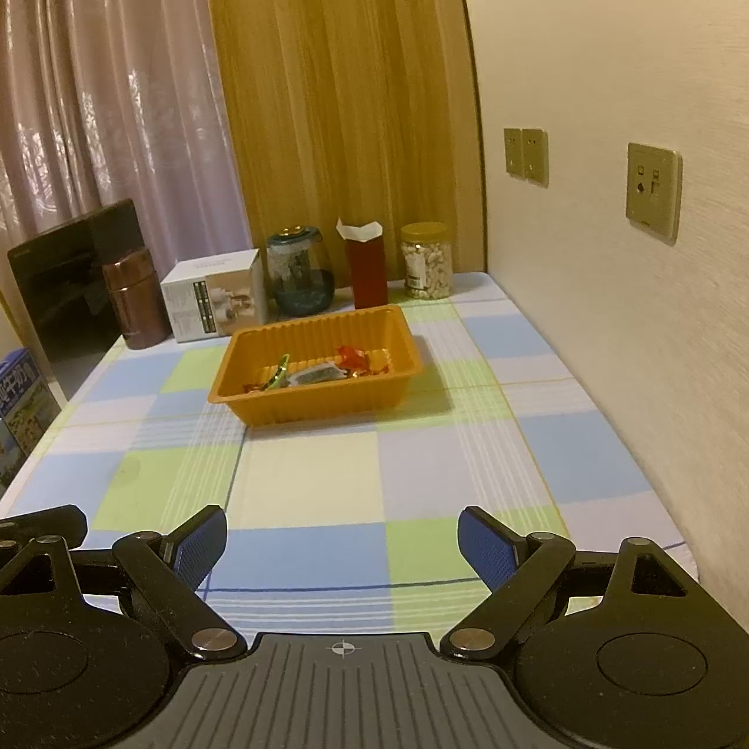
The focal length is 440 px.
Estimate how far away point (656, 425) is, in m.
0.39
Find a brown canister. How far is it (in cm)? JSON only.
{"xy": [132, 282], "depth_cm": 78.5}
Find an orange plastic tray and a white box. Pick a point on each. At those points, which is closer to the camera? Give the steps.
Orange plastic tray: at (312, 341), depth ≈ 70.3 cm
White box: at (214, 296), depth ≈ 79.4 cm
Depths: 70.3 < 79.4
Answer: orange plastic tray
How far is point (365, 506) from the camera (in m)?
0.45
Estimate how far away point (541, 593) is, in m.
0.07
